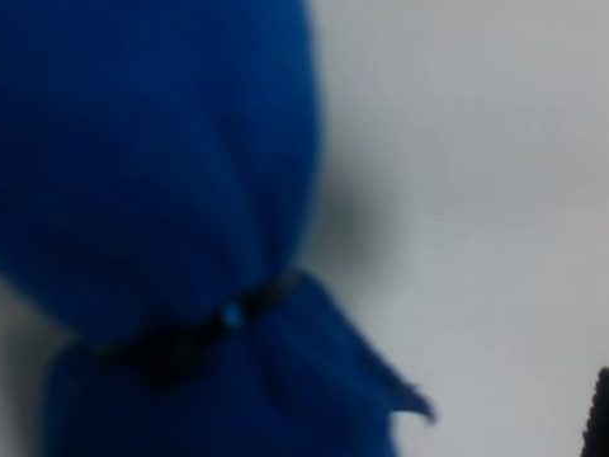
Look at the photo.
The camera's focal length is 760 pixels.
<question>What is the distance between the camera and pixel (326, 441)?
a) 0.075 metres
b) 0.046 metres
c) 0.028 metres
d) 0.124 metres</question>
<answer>d) 0.124 metres</answer>
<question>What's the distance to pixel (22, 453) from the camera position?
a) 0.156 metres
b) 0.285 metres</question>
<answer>a) 0.156 metres</answer>
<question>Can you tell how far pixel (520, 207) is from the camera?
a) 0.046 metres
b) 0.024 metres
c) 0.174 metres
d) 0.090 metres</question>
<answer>c) 0.174 metres</answer>
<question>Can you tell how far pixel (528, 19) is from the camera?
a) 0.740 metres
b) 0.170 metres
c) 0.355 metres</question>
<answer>b) 0.170 metres</answer>
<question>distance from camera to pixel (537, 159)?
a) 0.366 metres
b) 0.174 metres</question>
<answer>b) 0.174 metres</answer>
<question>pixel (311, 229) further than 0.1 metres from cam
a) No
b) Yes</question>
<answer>b) Yes</answer>
